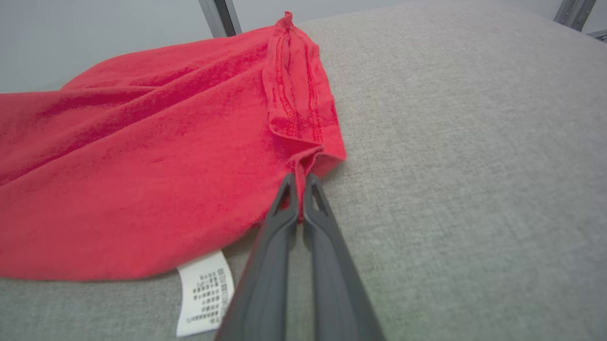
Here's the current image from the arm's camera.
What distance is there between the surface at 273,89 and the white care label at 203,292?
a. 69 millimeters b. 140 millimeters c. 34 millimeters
b

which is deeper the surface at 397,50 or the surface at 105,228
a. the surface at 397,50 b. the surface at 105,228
a

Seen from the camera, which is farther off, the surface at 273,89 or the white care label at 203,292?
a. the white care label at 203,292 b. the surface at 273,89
b

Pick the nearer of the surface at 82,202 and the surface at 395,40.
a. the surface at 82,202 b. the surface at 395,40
a

